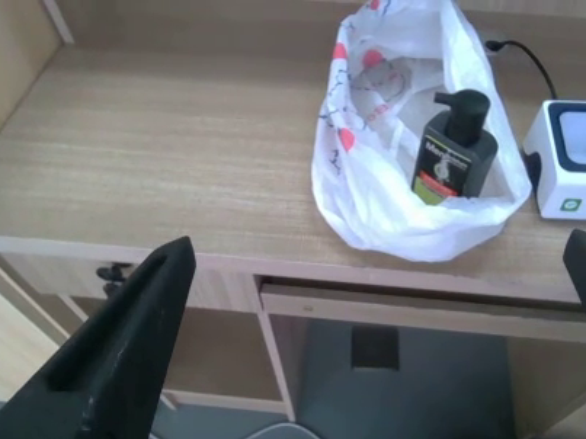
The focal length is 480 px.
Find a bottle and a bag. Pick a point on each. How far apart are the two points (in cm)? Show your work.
Bottle: pixel (457, 151), depth ≈ 41.4 cm
Bag: pixel (409, 53), depth ≈ 59.3 cm
Offset in the image plane ≈ 16.8 cm
Depth offset = 59.3 − 41.4 = 17.9 cm
Distance = √(offset in the image plane² + depth offset²) = √(16.8² + 17.9²) = 24.5 cm
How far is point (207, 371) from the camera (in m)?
1.002
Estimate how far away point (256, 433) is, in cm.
105.6
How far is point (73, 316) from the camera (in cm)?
71.1
